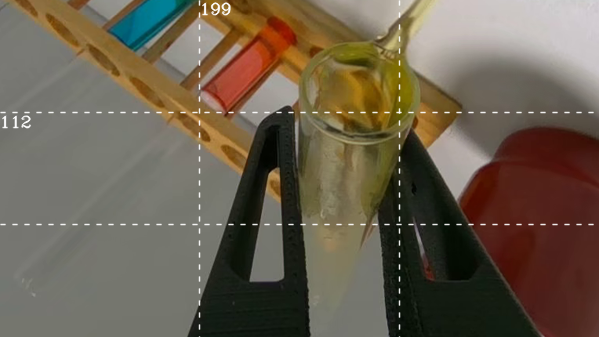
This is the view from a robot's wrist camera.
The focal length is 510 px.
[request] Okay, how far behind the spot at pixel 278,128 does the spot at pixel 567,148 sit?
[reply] Roughly 91 mm farther from the camera.
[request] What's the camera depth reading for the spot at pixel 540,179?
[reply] 209 mm or so.
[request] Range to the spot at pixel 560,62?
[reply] 192 mm, roughly.
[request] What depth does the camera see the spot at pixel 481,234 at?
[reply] The spot at pixel 481,234 sits about 207 mm away.
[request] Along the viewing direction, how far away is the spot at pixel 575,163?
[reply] 208 mm or so.
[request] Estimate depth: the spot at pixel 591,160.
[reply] Maybe 208 mm.
